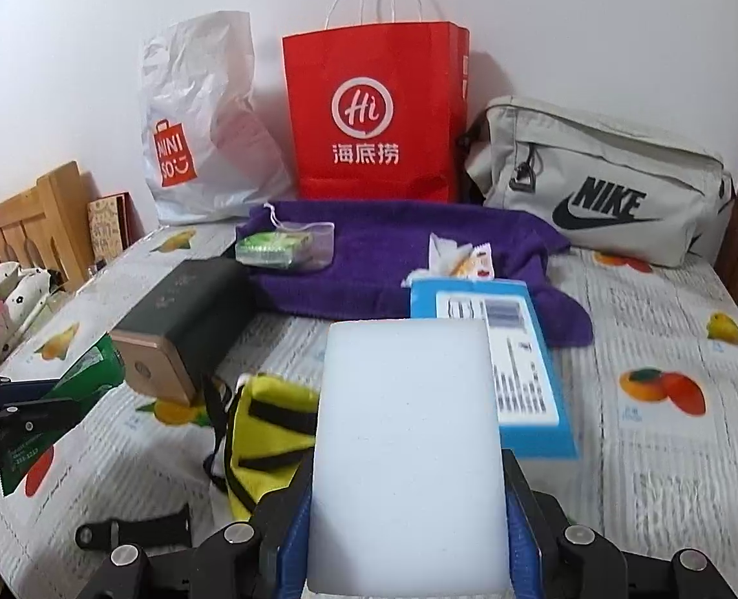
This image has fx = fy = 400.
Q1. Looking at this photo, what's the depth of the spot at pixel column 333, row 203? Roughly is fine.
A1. 52 cm, roughly.

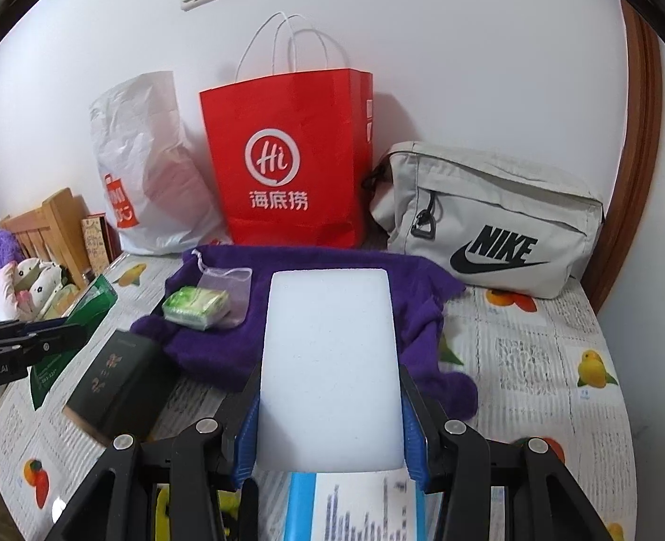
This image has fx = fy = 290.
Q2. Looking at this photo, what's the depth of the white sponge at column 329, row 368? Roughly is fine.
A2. 10 cm, roughly.

